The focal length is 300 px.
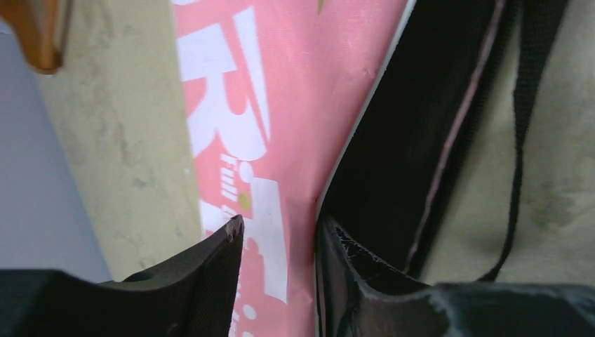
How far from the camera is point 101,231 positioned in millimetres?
542

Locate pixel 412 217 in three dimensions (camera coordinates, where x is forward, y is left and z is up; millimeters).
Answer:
(154, -56, -23)

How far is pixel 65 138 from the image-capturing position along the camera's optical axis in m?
0.548

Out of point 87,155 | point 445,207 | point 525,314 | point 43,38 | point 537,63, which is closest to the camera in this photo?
point 525,314

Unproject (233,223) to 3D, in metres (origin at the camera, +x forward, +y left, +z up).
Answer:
(0.131, 0.030, -0.023)

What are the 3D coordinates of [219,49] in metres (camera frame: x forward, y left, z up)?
(0.173, 0.048, 0.070)

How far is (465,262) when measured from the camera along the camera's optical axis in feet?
0.474

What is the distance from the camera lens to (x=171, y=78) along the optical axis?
273 millimetres

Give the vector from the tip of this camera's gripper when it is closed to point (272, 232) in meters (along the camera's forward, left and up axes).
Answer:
(0.029, 0.010, -0.011)

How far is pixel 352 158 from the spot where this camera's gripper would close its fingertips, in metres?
0.051

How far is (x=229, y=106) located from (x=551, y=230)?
0.168 metres

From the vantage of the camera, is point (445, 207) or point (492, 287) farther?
point (445, 207)

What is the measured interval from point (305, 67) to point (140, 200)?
339 millimetres

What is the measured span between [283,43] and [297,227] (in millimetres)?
93

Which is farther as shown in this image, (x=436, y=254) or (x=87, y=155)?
(x=87, y=155)

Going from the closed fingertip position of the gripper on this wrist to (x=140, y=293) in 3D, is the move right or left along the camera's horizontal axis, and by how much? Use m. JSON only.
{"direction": "left", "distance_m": 0.021}

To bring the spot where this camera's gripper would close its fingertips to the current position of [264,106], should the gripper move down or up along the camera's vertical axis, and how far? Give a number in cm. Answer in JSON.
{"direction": "up", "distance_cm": 5.9}

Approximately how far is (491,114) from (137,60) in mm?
320

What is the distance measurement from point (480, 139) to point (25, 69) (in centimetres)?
84.3

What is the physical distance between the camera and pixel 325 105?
133 millimetres

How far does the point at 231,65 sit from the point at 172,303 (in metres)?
0.140

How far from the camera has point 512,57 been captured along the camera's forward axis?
0.377 ft

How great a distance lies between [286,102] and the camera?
5.85 inches

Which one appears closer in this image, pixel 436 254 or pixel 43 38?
pixel 436 254

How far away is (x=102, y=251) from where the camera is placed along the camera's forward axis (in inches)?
23.27

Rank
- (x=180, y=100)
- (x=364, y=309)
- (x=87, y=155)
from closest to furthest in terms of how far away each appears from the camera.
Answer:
(x=364, y=309) < (x=180, y=100) < (x=87, y=155)

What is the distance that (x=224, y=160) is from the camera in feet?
0.643
